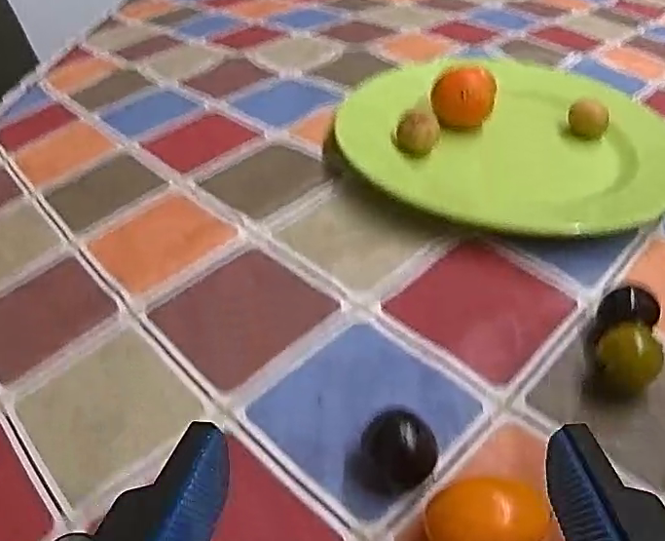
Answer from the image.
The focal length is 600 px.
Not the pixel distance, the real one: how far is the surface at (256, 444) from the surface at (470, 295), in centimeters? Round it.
12cm
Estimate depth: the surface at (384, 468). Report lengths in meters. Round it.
0.19m
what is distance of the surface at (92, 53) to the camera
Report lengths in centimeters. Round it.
57cm
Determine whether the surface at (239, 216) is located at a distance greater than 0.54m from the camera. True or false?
false
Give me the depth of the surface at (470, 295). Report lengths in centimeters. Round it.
27cm
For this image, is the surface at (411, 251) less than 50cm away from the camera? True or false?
true
